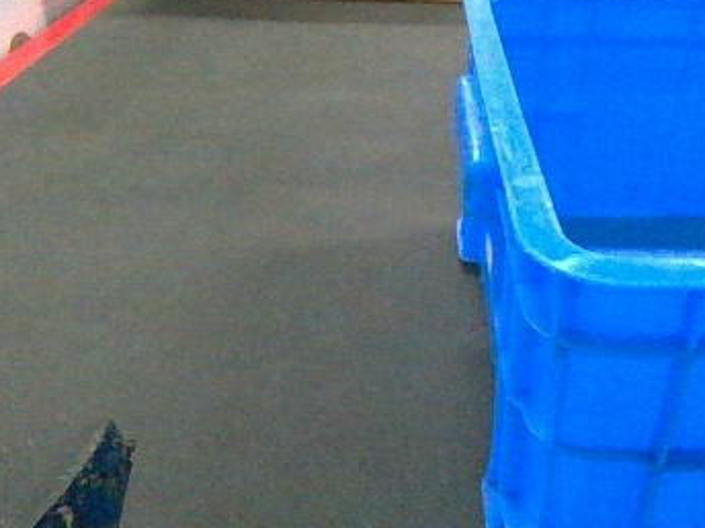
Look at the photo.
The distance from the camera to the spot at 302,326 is 50 centimetres.
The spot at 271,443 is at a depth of 41 centimetres.
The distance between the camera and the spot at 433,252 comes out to 56 centimetres.
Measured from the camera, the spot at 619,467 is 28 centimetres away.
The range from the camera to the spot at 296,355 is 47 centimetres.
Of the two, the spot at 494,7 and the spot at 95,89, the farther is the spot at 95,89.
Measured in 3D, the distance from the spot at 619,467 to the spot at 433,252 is 30 centimetres.
